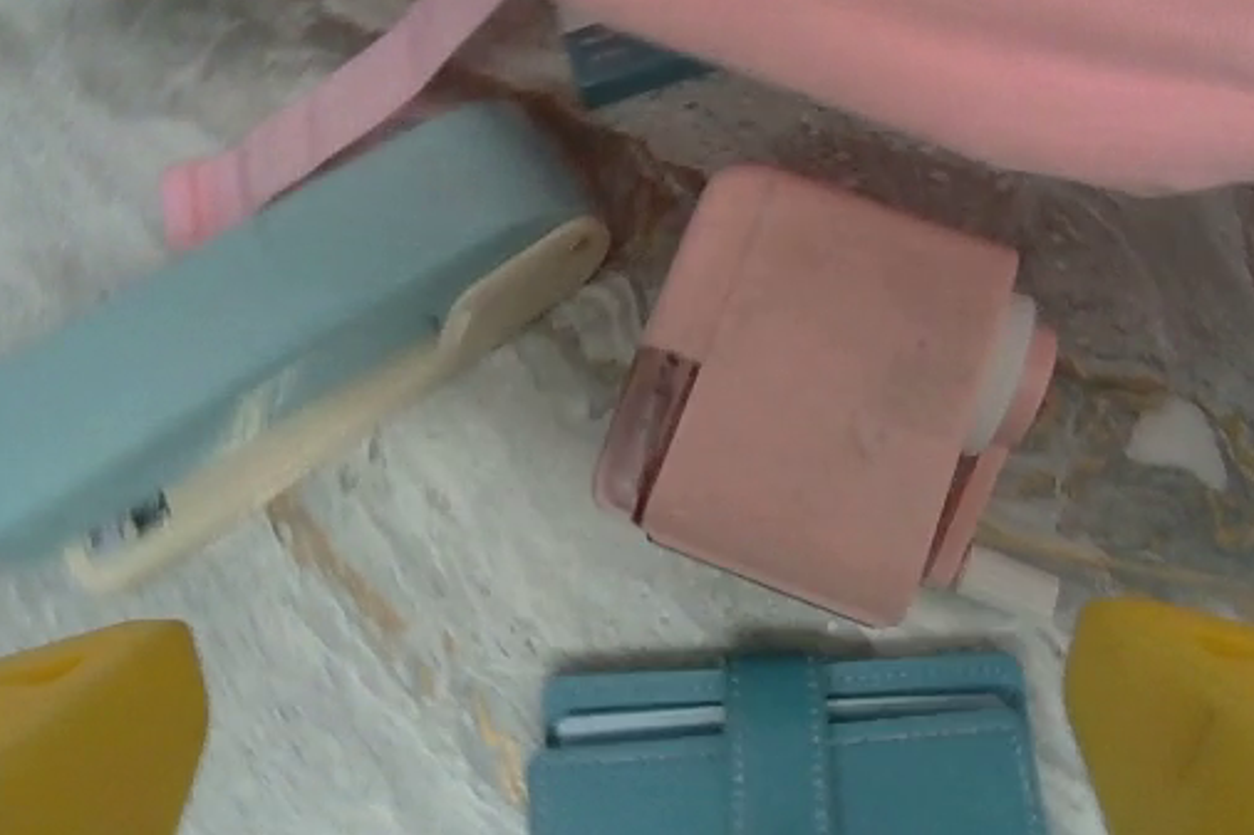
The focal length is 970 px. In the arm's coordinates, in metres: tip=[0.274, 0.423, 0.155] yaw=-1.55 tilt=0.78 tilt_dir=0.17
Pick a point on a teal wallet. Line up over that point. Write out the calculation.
Teal wallet: pixel (776, 766)
Going straight down, the gripper lands at: (718, 633)
Error right in the picture ≈ 0.011 m
Error up in the picture ≈ -0.025 m
Picture right, in the arm's axes = (cos(yaw), sin(yaw)) = (cos(-1.55), sin(-1.55)) = (0.021, -1.000)
Picture up, in the arm's axes = (-sin(yaw), cos(yaw)) = (1.000, 0.021)
Move = error right · picture right + error up · picture up = 0.011 · (0.021, -1.000) + (-0.025) · (1.000, 0.021) = (-0.025, -0.012) m
Target = tip + move = (0.274, 0.423) + (-0.025, -0.012) = (0.249, 0.411) m
Distance to move = √((-0.025)² + (-0.012)²) = 0.028 m
Lined up to begin with (within 0.02 m)? 0.028 ≥ 0.02, so no
